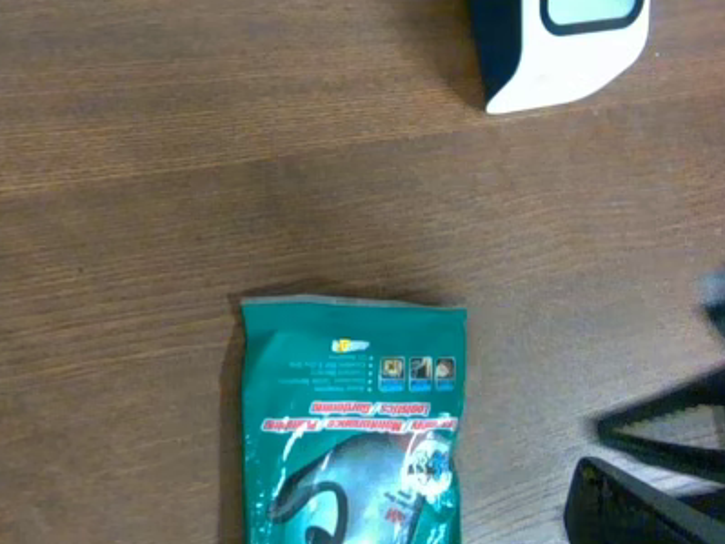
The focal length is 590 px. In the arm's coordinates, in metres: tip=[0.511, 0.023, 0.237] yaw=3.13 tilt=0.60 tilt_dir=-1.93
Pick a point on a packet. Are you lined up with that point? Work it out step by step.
Packet: at (357, 364)
Going straight down, the gripper lands at: (181, 387)
Offset right in the picture ≈ 0.099 m
Offset up in the picture ≈ 0.013 m
Picture right, in the arm's axes = (cos(yaw), sin(yaw)) = (cos(3.13), sin(3.13)) = (-1.000, 0.012)
Picture up, in the arm's axes = (-sin(yaw), cos(yaw)) = (-0.012, -1.000)
Move = offset right × picture right + offset up × picture up = 0.099 × (-1.000, 0.012) + 0.013 × (-0.012, -1.000) = (-0.099, -0.012) m
Goal = tip + move = (0.511, 0.023) + (-0.099, -0.012) = (0.412, 0.011) m
Distance to move = √((-0.099)² + (-0.012)²) = 0.100 m
Lined up (within 0.02 m)? 0.100 ≥ 0.02, so no
